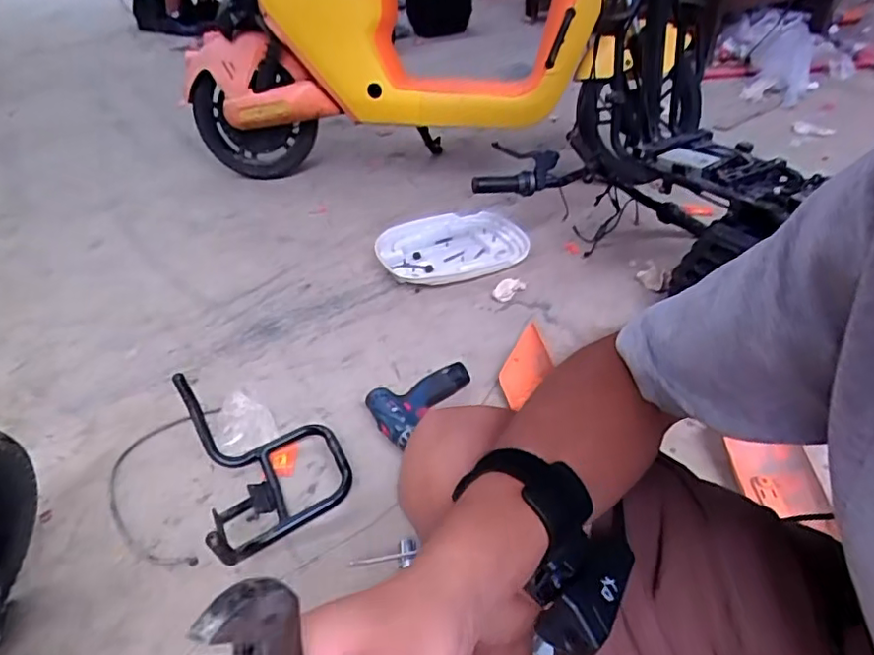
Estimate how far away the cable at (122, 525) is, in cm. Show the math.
Edges: (162, 424), (170, 566)
Real size: about 22.7 cm
Apparent size = sqrt((170 - 162)^2 + (566 - 424)^2) = 142 px
Focal length: about 600 px
Depth = focal length * real size / apparent size = 600 * 22.7 / 142 = 95.9 cm
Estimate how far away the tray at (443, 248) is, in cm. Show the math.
Edges: (380, 263), (525, 233)
Real size: about 37.0 cm
Apparent size = sqrt((525 - 380)^2 + (263 - 233)^2) = 148 px
Depth = focal length * real size / apparent size = 600 * 37.0 / 148 = 150.0 cm
